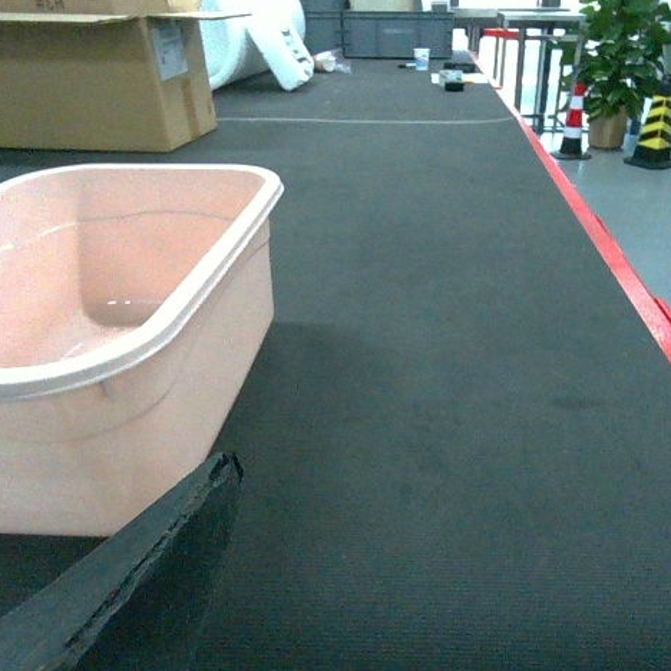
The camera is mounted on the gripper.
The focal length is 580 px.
1. How far across, left or right, is the box near (92, 415) from the jaws?
6.4 inches left.
2. Along the line the hand is pointing, how far ahead of the fingertips does the box near (92, 415) lie?
5.4 inches.
